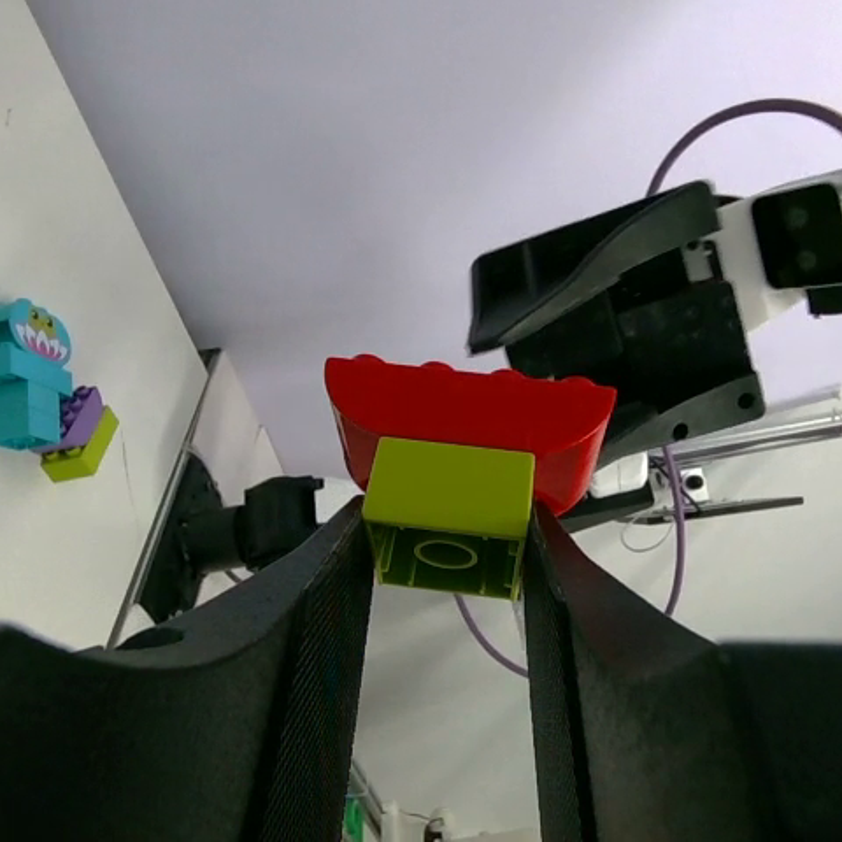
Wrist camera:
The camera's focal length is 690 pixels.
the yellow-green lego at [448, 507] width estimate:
3.0 centimetres
